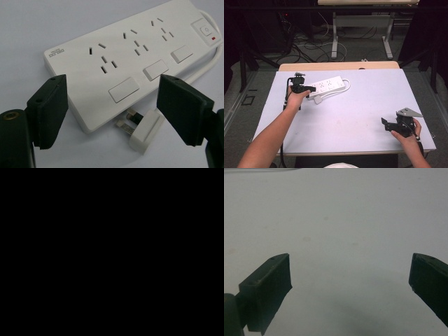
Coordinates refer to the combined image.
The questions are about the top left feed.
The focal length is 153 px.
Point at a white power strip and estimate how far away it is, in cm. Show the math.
Location: (129, 55)
Edge pixels: (119, 20), (153, 90)
Size in the image = sqrt((153 - 119)^2 + (90 - 20)^2) = 78 px
Actual size: about 8.5 cm
Depth = focal length * actual size / size in the image = 153 * 8.5 / 78 = 16.7 cm
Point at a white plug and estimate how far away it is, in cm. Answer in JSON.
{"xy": [142, 131], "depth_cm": 12.6}
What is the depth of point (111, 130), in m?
0.152
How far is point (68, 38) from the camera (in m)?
0.177
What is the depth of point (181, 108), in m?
0.084
